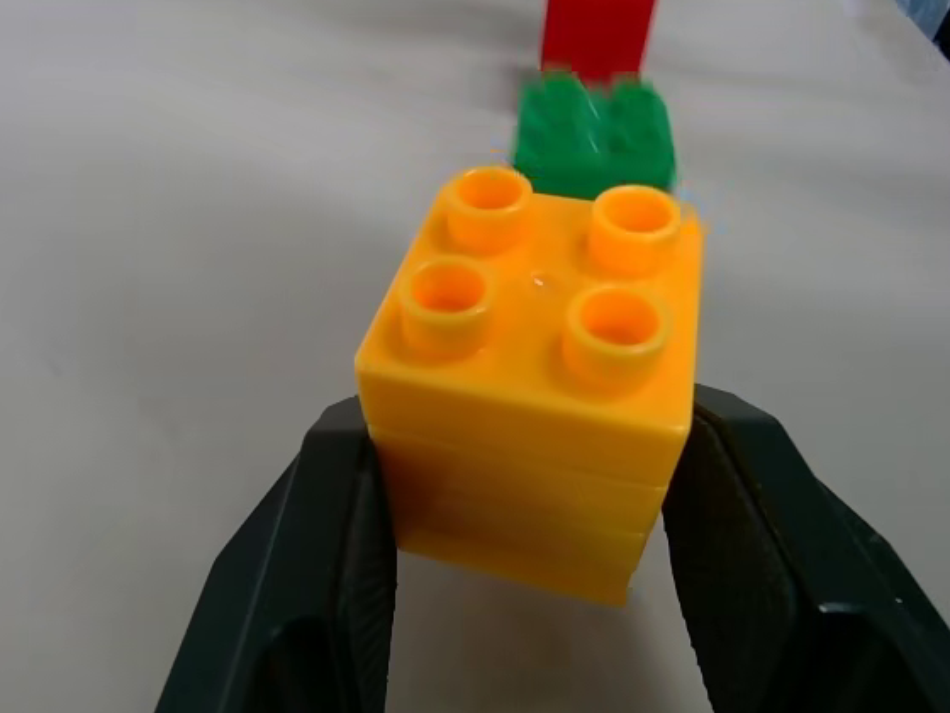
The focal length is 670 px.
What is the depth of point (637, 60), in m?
0.203
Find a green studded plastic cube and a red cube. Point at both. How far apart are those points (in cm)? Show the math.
Green studded plastic cube: at (586, 140), depth ~ 14.0 cm
Red cube: at (601, 4), depth ~ 19.0 cm
Gap across the image ~ 5.9 cm
Depth gap = 19.0 - 14.0 = 5.0 cm
Straight-line distance = sqrt(gap across the image**2 + depth gap**2) = sqrt(5.9**2 + 5.0**2) = 7.7 cm
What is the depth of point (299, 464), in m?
0.075
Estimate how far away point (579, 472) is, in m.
0.072
